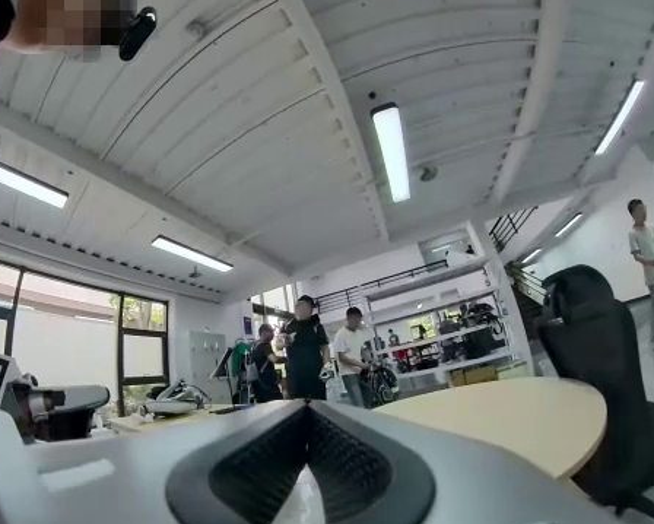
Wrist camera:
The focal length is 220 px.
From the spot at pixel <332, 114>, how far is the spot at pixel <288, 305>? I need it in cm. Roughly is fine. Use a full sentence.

The spot at pixel <332, 114> and the spot at pixel <288, 305> are 547 centimeters apart.

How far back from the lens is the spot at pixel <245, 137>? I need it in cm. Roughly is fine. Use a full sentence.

The spot at pixel <245, 137> appears at a camera distance of 171 centimeters.

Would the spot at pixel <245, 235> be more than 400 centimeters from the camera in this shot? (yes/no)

no

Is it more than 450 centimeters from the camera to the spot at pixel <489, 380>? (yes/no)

no

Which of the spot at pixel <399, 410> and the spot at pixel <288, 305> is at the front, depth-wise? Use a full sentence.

Between the spot at pixel <399, 410> and the spot at pixel <288, 305>, the lens is nearest to the spot at pixel <399, 410>.

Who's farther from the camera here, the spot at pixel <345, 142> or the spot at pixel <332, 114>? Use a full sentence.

Of the two, the spot at pixel <345, 142> and the spot at pixel <332, 114>, the farther is the spot at pixel <345, 142>.

